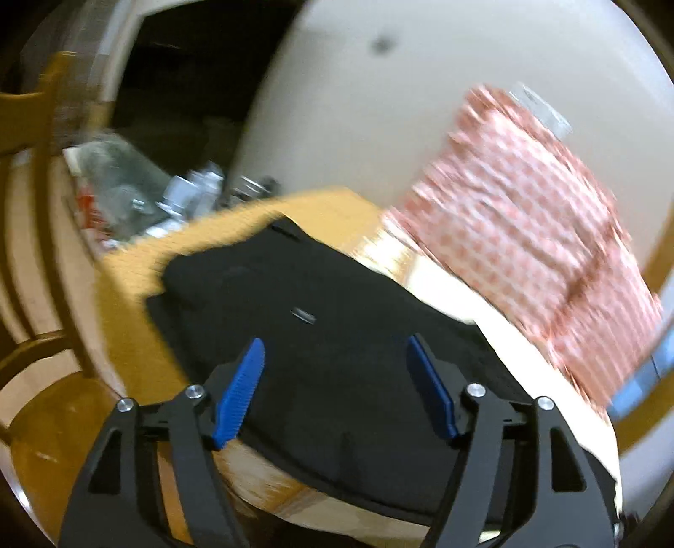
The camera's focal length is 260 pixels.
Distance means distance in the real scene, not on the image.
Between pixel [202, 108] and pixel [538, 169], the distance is 90.9 cm.
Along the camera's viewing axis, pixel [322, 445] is 13.7 cm out.
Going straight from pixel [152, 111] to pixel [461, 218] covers 114.5 cm.
